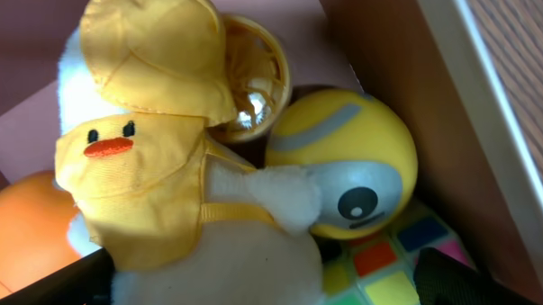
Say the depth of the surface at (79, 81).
approx. 7.8 centimeters
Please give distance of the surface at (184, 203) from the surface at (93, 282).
approx. 3.0 centimeters
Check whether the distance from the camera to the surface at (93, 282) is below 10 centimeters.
yes
